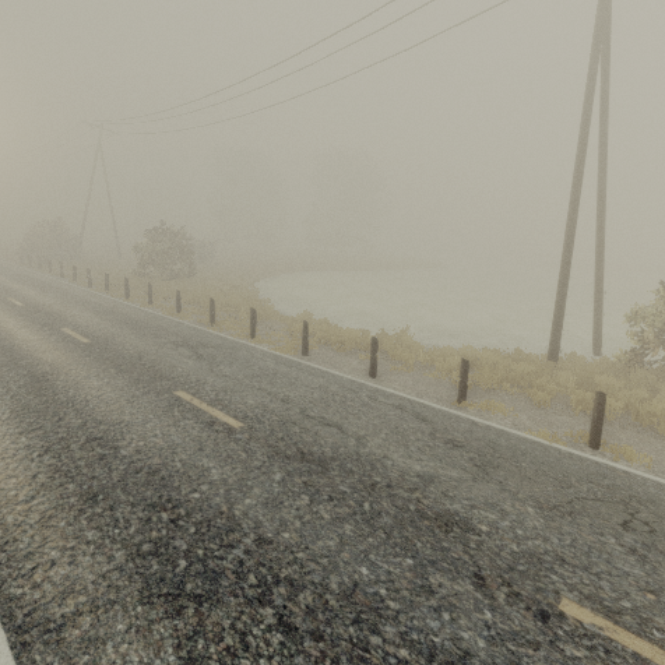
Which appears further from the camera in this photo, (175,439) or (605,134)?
(605,134)

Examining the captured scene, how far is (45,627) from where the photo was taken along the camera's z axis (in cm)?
408

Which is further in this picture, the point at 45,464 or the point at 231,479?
the point at 45,464

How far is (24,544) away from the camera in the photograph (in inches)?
199

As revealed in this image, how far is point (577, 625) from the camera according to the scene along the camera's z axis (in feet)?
13.1

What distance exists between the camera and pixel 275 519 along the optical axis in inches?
212

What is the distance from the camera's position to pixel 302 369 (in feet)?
36.8

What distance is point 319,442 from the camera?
23.8 ft

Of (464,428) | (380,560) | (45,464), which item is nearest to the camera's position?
(380,560)

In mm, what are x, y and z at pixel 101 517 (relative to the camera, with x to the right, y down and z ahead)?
(-2655, 2118, 5444)

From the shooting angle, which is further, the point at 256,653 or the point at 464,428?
the point at 464,428

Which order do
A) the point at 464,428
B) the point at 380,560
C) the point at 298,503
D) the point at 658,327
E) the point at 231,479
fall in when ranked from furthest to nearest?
the point at 658,327
the point at 464,428
the point at 231,479
the point at 298,503
the point at 380,560

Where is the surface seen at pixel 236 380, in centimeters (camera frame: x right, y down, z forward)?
(-208, 103, 1004)

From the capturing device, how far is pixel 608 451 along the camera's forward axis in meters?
7.66

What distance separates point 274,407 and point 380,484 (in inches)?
123

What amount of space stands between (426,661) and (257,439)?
419cm

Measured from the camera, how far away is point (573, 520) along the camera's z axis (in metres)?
5.44
